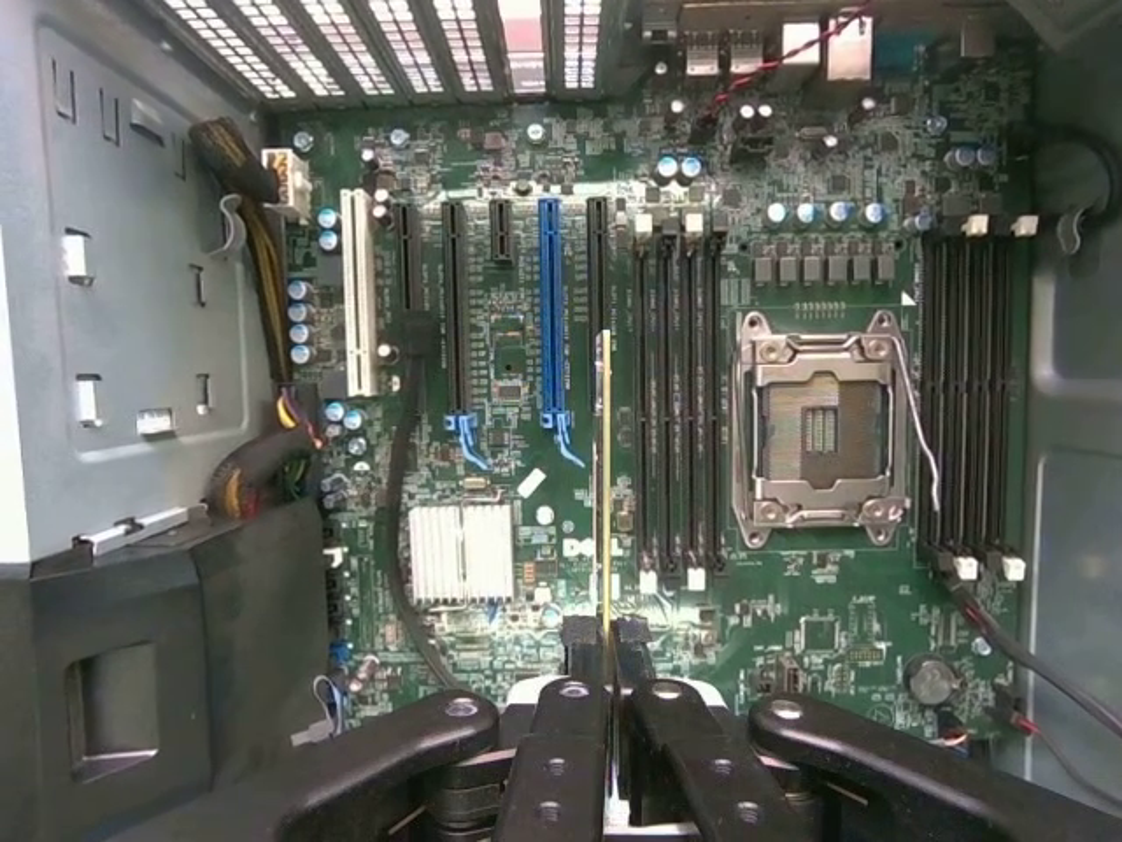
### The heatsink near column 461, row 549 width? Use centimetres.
4.4 centimetres

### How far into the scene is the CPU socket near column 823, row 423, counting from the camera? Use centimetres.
30.0 centimetres

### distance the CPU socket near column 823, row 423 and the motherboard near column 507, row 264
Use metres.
0.154 metres

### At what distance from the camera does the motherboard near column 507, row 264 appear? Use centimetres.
29.9 centimetres

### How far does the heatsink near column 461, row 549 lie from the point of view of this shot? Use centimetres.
30.3 centimetres

